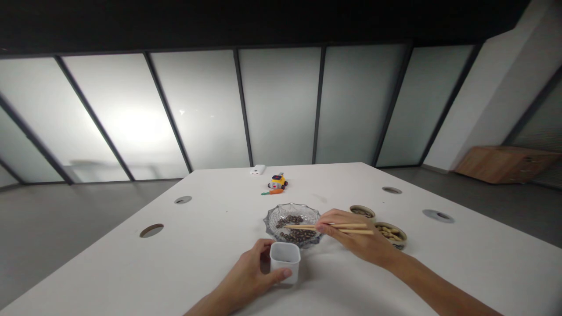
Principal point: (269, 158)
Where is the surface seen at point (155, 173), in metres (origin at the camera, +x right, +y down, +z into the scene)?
(-2.195, 0.379, 2.642)

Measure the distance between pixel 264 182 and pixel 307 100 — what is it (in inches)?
64.85

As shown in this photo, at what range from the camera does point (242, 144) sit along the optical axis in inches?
80.52

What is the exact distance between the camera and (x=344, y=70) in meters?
1.595

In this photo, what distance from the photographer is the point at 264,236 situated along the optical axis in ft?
1.322

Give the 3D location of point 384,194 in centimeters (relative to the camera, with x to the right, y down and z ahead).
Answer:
(51.2, 20.7, 60.3)

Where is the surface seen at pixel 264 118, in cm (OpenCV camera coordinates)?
(-6.7, -73.8, 188.5)

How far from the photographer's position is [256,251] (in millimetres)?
292

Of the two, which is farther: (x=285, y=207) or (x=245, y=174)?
(x=245, y=174)

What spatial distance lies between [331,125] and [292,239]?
203.0cm

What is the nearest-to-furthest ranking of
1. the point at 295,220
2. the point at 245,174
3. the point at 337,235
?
the point at 337,235, the point at 295,220, the point at 245,174

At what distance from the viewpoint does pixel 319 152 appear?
7.343ft

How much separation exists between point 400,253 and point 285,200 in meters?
0.380

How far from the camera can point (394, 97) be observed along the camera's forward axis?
1787 mm

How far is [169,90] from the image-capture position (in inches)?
66.69

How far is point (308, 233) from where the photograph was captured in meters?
0.396

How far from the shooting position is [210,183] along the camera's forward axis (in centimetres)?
76.4

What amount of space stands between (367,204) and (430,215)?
0.607 feet

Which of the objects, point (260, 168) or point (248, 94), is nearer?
point (260, 168)

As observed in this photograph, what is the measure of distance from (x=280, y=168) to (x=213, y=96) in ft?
5.060

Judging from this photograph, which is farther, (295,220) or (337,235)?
(295,220)

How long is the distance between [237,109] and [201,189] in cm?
154.2

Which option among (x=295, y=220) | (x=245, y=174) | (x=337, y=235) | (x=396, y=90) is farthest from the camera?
(x=396, y=90)
